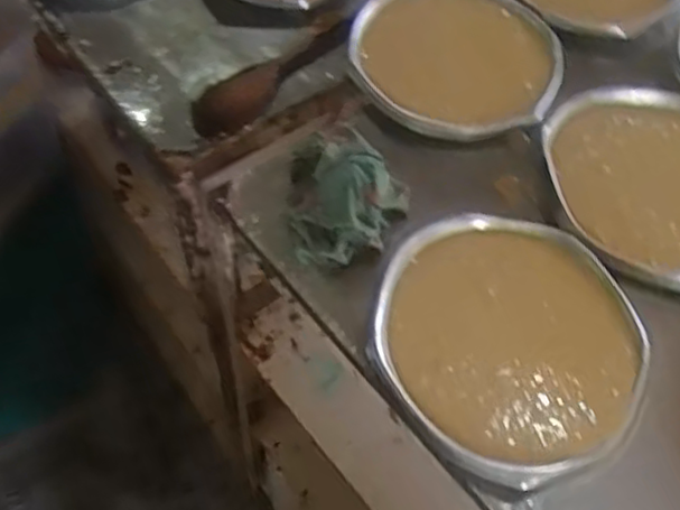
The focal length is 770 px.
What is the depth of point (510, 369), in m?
0.55
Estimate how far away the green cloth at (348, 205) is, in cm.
63.3
